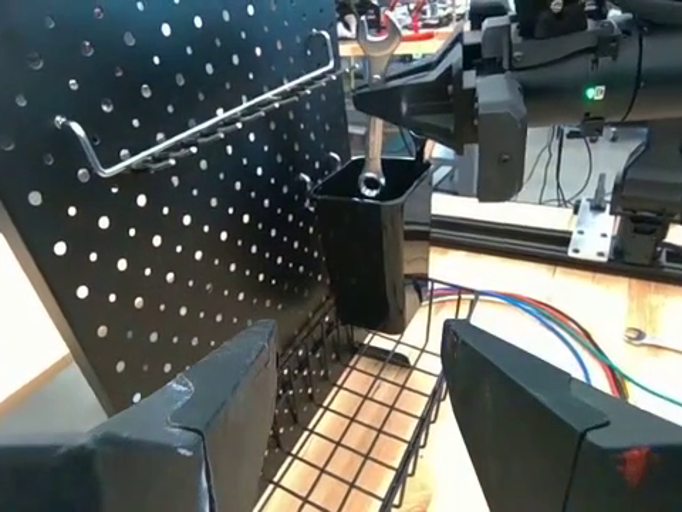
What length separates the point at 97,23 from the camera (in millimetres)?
207

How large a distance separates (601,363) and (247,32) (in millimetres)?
488

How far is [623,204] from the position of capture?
0.599 metres

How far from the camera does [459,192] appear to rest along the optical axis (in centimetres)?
243.6

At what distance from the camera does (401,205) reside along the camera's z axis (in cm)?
34.2

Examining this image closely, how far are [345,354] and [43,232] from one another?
37.2 centimetres

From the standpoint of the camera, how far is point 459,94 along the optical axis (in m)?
0.261

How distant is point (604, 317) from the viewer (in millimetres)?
575

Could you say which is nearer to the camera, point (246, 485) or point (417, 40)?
point (246, 485)

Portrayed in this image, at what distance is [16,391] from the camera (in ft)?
2.523

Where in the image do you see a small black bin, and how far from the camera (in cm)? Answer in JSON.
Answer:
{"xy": [374, 243], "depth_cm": 36.1}

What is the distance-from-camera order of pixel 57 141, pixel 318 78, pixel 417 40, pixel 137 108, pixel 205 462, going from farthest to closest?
pixel 417 40 > pixel 318 78 > pixel 137 108 > pixel 57 141 > pixel 205 462

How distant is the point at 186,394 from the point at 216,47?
26.0 cm

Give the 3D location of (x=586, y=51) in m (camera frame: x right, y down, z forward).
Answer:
(0.126, -0.105, 0.239)

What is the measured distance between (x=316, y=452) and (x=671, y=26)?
0.423 metres

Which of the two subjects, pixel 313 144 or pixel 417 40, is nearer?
pixel 313 144

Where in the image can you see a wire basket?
(364, 413)

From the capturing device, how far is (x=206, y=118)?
0.909 feet

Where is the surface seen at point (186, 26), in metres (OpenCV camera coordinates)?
(-0.086, -0.128, 0.253)
